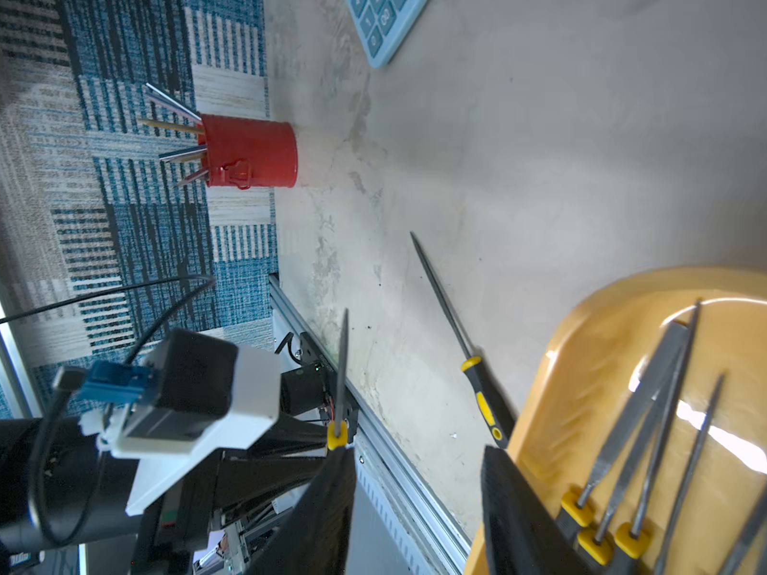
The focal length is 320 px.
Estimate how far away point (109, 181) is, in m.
0.521
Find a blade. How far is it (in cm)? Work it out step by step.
Location: (439, 294)
Edges: (410, 231), (469, 358)
Span in pixels = √((469 − 410)² + (358 − 231)²) = 140 px
Actual span ≈ 11.6 cm
Depth = focal length × actual span / span in pixels = 320 × 11.6 / 140 = 26.5 cm
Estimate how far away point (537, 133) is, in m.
0.185
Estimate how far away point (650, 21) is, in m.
0.138
